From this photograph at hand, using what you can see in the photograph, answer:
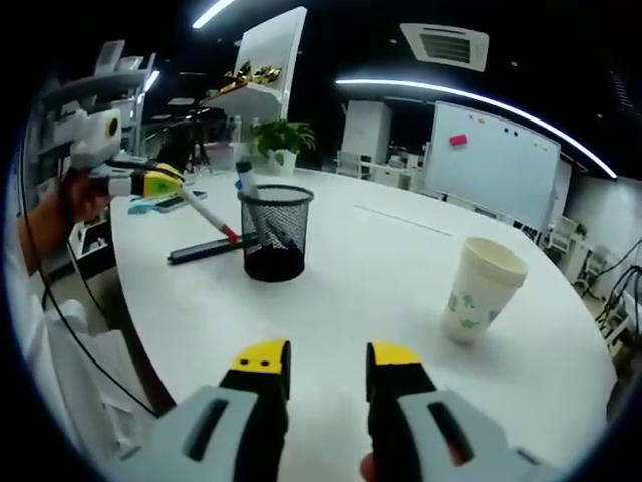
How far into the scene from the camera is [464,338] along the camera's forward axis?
0.541 ft

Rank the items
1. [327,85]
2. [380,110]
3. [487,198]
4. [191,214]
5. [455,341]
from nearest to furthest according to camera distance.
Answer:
[455,341], [191,214], [487,198], [327,85], [380,110]

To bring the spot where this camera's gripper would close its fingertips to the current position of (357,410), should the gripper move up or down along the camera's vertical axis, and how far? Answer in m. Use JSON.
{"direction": "down", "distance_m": 0.061}

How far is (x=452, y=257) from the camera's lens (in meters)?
0.36

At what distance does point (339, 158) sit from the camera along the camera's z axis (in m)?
3.54

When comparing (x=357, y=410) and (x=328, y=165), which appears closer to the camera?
(x=357, y=410)

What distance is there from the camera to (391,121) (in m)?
5.25

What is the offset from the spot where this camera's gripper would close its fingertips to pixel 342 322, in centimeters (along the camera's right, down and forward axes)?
(0.1, 2.3, 6.6)

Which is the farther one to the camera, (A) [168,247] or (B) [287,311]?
(A) [168,247]

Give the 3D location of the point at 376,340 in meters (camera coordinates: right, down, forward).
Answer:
(0.043, 0.091, 0.176)

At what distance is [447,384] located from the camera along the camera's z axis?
127 mm

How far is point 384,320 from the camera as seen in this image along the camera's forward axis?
20.1 cm

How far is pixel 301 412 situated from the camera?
0.11m

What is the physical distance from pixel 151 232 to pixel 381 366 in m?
0.44

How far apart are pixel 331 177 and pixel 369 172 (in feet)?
10.21

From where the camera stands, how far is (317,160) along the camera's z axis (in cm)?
521.2

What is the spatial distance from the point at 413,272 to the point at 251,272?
227mm

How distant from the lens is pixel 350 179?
1.16 meters

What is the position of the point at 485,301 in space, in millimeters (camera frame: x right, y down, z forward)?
(135, 52, 142)

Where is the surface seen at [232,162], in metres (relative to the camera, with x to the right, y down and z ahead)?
(-0.556, -0.450, 1.048)

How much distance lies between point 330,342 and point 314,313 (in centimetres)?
3.9

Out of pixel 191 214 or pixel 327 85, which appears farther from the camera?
pixel 327 85

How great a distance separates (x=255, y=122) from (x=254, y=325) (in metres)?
1.41

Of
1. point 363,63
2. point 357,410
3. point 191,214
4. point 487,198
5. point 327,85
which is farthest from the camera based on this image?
point 327,85

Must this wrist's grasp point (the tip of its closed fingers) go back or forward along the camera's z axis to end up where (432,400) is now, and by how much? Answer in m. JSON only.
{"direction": "back", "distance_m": 0.076}

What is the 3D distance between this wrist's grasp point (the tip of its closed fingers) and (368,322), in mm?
78

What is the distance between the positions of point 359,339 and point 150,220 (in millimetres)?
494
